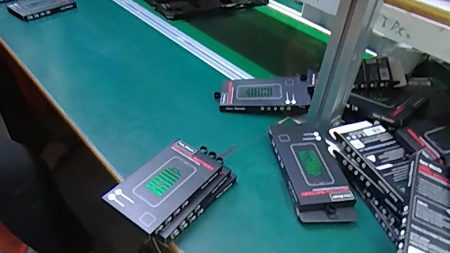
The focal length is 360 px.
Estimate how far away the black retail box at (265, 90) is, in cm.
64.7
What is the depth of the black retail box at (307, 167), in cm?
51.5
